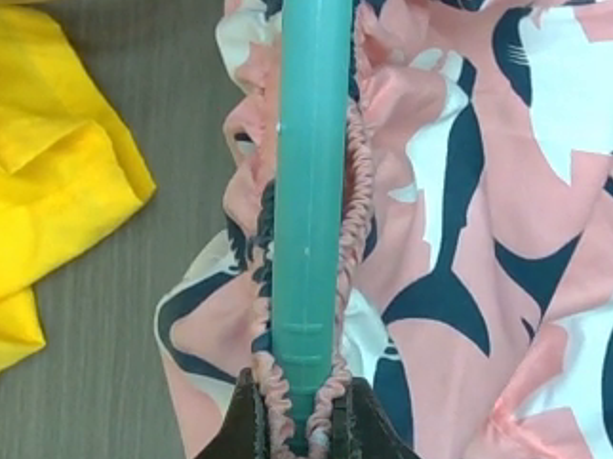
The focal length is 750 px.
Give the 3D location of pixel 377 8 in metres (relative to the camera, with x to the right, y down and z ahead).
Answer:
(0.018, -0.055, 0.192)

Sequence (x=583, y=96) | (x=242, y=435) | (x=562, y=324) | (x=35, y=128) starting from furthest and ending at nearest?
(x=35, y=128) → (x=562, y=324) → (x=583, y=96) → (x=242, y=435)

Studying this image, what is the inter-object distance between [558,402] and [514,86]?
150 mm

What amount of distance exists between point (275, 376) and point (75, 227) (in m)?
0.318

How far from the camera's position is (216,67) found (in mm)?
427

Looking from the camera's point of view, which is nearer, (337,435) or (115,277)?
(337,435)

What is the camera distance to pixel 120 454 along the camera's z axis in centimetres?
43.6

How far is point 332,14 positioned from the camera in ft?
0.383

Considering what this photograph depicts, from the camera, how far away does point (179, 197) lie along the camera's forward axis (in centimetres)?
43.0

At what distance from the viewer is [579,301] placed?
0.325 m

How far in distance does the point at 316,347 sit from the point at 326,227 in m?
0.020

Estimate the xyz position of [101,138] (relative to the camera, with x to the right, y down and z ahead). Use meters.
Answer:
(-0.110, -0.048, 0.411)

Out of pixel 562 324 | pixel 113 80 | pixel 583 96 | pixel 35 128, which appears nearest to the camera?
pixel 583 96

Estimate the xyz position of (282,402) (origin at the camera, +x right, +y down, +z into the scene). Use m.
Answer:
(-0.004, 0.029, 0.122)

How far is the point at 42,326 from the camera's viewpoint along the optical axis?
1.464 ft

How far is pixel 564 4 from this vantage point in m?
0.313

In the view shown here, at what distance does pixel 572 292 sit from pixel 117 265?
0.834 ft

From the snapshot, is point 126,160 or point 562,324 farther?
point 126,160

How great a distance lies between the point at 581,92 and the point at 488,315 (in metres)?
0.125

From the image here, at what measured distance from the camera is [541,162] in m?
0.294

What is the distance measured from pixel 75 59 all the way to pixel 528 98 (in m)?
0.248

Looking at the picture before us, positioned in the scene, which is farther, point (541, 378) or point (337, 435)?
point (541, 378)

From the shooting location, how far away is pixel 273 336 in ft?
0.410
